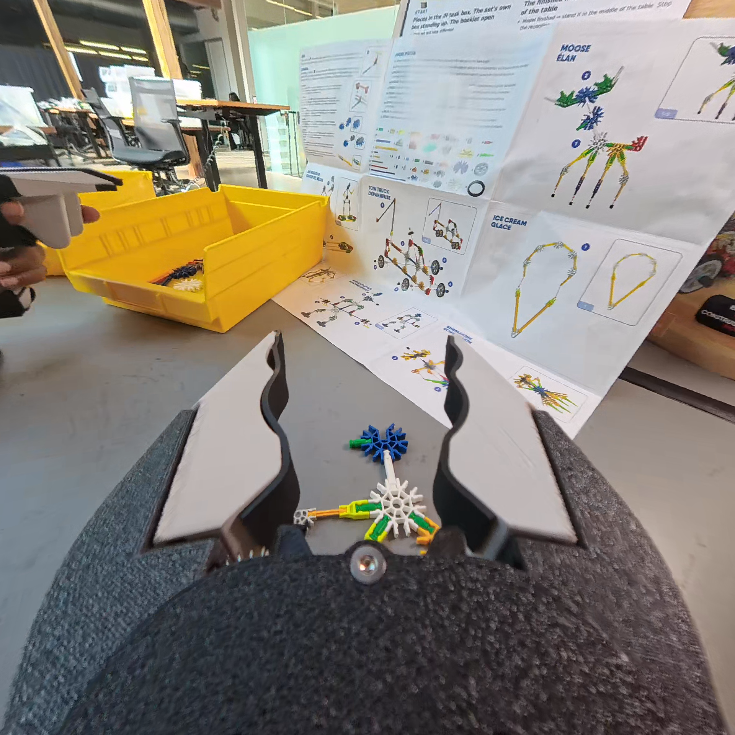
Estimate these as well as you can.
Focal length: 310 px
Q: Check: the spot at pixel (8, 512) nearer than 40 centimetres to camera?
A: yep
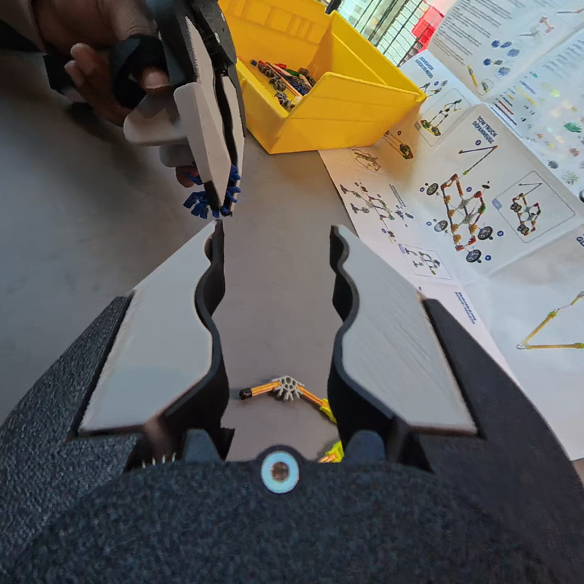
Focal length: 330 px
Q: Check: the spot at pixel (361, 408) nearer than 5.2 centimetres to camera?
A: nope
